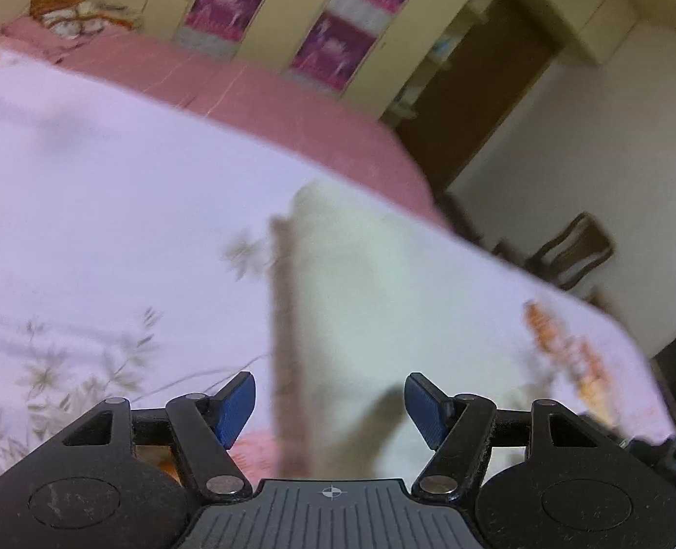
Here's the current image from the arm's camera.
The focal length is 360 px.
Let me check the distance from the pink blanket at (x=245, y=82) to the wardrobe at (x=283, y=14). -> I'd say 0.9 m.
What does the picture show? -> A black gripper with blue-tipped fingers faces a pale, blurry object on a printed white surface, with a pink-covered area, cream cupboards and a dark chair behind.
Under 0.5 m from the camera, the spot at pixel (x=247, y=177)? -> Yes.
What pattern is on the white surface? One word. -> Floral
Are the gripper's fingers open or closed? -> Open, spread apart
